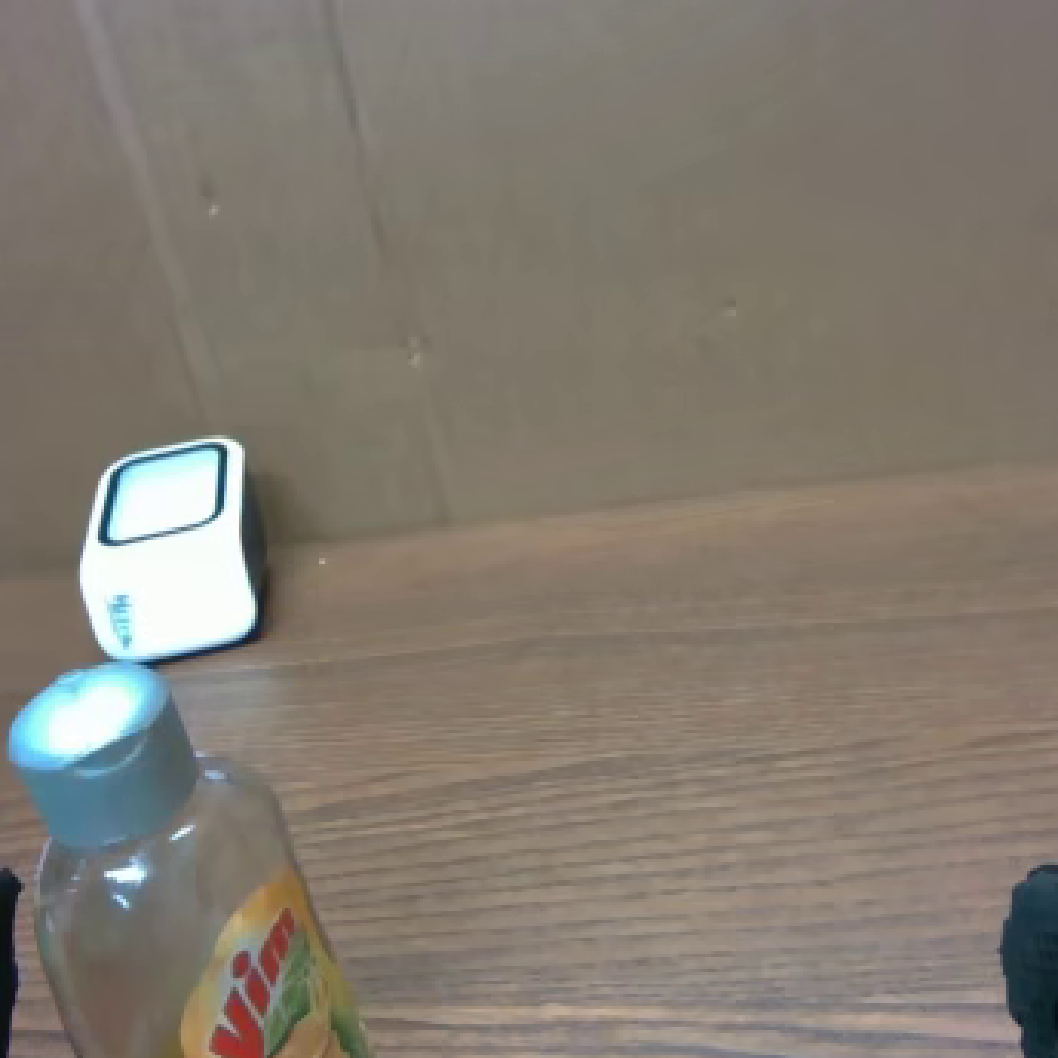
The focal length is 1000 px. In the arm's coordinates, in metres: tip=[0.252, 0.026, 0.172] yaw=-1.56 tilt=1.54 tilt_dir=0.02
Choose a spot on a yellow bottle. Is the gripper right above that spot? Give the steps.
Yellow bottle: at (188, 903)
Where the gripper would land: below the picture
Gap right in the picture ≈ -0.082 m
Gap up in the picture ≈ 0.076 m
Picture right, in the arm's axes = (cos(yaw), sin(yaw)) = (cos(-1.56), sin(-1.56)) = (0.011, -1.000)
Picture up, in the arm's axes = (-sin(yaw), cos(yaw)) = (1.000, 0.011)
Move = gap right × picture right + gap up × picture up = -0.082 × (0.011, -1.000) + 0.076 × (1.000, 0.011) = (0.075, 0.083) m
Goal = tip + move = (0.252, 0.026) + (0.075, 0.083) = (0.327, 0.109) m
Length of the move = √(0.075² + 0.083²) = 0.112 m
Lined up (within 0.02 m)? 0.112 ≥ 0.02, so no
